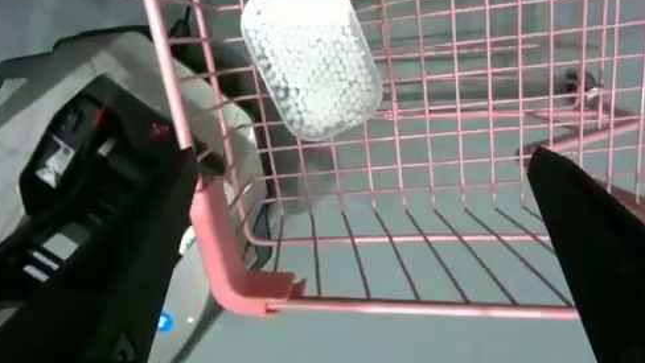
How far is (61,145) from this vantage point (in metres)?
0.822

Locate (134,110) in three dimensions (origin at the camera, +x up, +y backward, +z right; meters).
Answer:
(0.127, -0.771, -0.335)

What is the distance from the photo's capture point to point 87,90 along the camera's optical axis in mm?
770

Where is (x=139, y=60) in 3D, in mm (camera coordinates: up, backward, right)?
(206, -733, -310)

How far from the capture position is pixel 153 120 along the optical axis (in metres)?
0.771

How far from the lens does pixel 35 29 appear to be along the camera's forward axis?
95.4 centimetres

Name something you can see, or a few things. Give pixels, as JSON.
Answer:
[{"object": "white tub", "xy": [312, 53]}]

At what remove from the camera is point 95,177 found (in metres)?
0.782

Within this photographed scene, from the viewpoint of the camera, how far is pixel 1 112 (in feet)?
2.471

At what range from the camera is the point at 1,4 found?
3.073 feet

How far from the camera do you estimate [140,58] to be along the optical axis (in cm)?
73.2
